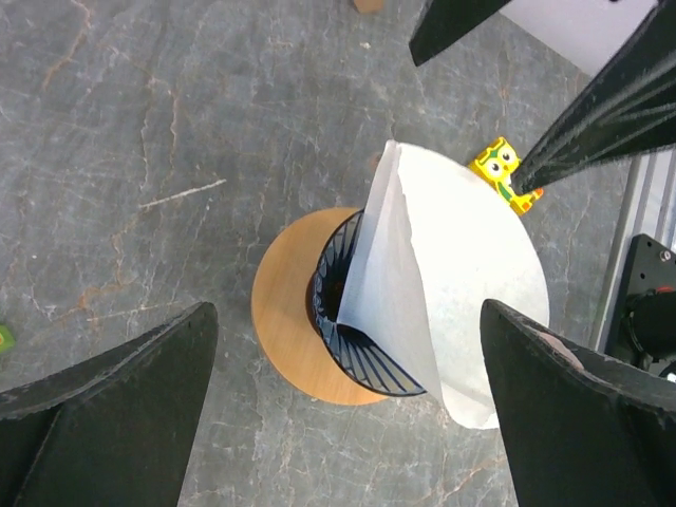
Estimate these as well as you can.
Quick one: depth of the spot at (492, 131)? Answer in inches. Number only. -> 18.3
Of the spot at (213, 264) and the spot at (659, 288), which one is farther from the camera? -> spot at (659, 288)
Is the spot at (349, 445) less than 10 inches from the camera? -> No
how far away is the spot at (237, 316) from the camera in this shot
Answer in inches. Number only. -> 13.7
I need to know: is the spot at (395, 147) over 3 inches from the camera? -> Yes
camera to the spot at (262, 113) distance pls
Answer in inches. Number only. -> 15.6
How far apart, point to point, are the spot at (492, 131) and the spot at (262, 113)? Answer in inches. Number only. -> 9.2
